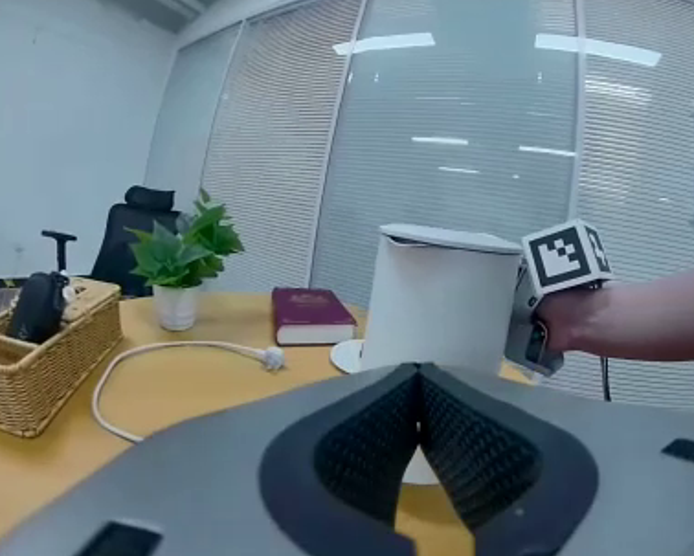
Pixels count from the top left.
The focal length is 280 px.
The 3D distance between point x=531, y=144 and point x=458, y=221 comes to 431 millimetres.
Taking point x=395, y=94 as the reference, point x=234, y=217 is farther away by 634 millimetres.
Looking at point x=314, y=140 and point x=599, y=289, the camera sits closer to point x=599, y=289.
